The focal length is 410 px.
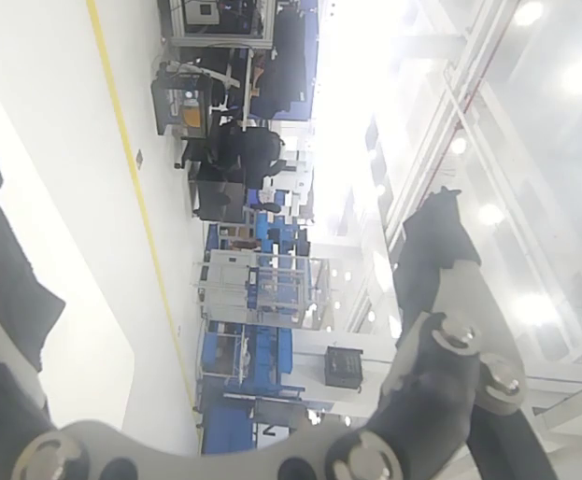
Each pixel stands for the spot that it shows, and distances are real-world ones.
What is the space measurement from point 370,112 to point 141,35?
4.450m

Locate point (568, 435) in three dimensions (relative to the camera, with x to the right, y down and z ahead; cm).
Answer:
(289.4, 203.0, 550.8)

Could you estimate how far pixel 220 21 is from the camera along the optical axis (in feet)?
9.833

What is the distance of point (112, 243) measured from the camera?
241.4 centimetres

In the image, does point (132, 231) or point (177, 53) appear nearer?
point (132, 231)

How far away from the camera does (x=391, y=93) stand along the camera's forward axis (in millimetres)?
6531

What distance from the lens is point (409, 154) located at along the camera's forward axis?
23.145 feet

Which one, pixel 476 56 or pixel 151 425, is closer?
pixel 151 425

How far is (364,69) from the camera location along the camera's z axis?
5780 millimetres

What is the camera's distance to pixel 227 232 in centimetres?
616.8

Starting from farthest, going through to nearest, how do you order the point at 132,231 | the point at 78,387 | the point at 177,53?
the point at 177,53, the point at 132,231, the point at 78,387

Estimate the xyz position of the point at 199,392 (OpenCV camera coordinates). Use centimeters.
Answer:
(-139.6, 214.1, 622.2)

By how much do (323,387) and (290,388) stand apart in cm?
47.1

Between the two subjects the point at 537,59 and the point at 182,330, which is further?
the point at 537,59

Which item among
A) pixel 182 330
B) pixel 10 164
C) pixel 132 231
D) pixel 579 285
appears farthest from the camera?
pixel 579 285

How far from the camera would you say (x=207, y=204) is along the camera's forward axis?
4.778 m

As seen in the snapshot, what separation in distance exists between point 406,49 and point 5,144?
256.86 inches

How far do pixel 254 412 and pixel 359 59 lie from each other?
513.8 centimetres

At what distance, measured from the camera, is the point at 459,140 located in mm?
6697

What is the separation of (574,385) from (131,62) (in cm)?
562.5

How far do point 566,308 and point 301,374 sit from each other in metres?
3.272

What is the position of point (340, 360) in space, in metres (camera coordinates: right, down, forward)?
(0.590, 1.593, 6.304)

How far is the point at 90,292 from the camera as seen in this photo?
0.621m
